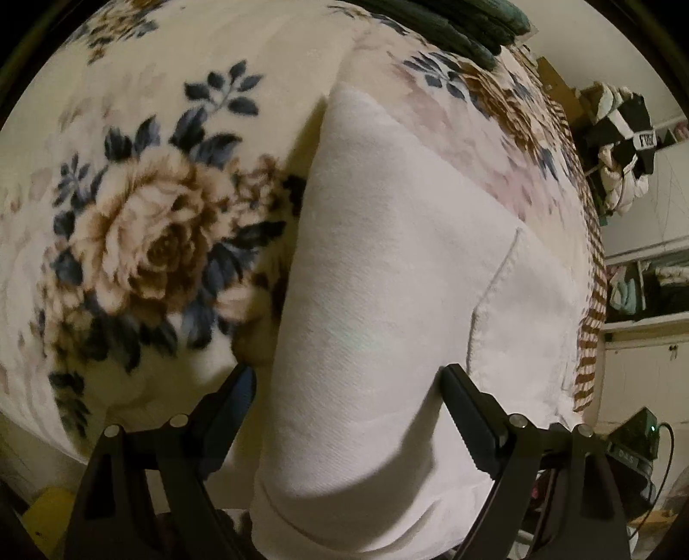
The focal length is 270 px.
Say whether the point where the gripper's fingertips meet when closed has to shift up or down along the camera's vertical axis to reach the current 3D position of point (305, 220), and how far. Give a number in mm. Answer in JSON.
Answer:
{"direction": "up", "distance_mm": 65}

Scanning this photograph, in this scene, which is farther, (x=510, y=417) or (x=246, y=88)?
(x=246, y=88)

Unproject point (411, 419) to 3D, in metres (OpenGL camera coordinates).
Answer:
(0.028, -0.055, -0.103)

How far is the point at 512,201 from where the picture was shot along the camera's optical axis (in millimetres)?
196

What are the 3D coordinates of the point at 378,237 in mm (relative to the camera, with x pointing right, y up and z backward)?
(12, 21, -97)

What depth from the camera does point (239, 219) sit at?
0.427ft

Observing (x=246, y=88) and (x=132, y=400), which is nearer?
(x=132, y=400)

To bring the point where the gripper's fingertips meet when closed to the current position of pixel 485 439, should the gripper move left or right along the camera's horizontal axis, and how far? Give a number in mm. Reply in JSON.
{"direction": "right", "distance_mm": 47}

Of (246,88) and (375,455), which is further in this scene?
(246,88)

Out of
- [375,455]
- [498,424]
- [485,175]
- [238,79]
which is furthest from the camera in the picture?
[485,175]

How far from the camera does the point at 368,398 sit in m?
0.09

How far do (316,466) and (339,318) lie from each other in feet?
0.19

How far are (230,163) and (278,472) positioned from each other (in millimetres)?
153

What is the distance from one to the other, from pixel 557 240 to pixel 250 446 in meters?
0.35

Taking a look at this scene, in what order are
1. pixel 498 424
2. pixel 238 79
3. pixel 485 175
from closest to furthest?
1. pixel 498 424
2. pixel 238 79
3. pixel 485 175

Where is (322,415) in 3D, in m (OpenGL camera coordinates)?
(-0.008, -0.043, -0.086)

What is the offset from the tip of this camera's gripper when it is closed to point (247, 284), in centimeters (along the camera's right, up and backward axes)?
(-5.1, 3.9, 0.0)

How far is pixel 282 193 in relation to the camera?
5.47 inches

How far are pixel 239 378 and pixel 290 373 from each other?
0.02 m

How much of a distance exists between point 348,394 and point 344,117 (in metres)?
0.12

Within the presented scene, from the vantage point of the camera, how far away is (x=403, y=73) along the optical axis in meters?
0.17

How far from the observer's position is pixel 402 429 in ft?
0.33

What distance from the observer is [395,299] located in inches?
3.85

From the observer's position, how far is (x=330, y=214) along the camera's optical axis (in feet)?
0.34

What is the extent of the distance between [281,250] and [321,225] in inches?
1.80

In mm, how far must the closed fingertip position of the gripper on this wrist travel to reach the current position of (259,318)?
50

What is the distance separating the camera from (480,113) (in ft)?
0.66
